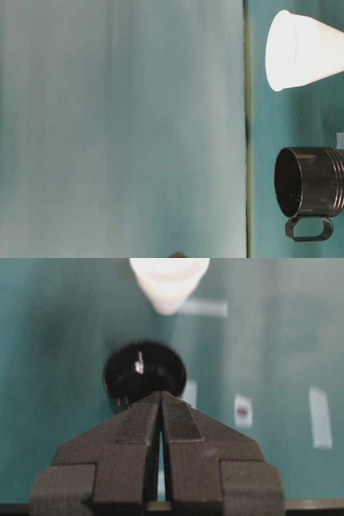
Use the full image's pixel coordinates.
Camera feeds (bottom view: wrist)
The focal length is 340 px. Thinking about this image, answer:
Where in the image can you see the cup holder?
(145,372)

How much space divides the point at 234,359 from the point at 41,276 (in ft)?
0.82

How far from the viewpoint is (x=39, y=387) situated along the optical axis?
0.35 meters

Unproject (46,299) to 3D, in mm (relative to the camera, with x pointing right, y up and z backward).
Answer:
(-139, 99, -399)

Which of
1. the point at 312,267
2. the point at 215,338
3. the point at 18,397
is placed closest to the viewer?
the point at 18,397

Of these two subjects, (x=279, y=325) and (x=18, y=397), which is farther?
(x=279, y=325)

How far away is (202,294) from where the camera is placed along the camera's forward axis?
410 millimetres

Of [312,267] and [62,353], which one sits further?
[312,267]

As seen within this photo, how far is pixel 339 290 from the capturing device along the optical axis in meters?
0.42

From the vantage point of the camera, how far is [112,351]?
0.38 m

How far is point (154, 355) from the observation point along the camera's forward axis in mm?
332

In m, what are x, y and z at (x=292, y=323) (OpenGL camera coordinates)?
(0.148, 0.072, -0.399)

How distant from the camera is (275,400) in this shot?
0.36 meters

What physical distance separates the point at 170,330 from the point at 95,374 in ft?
0.32

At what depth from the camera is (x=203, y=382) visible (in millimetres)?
363

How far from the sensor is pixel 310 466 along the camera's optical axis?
0.33m

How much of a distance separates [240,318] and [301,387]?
0.10 m

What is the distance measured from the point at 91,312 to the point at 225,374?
0.17 metres
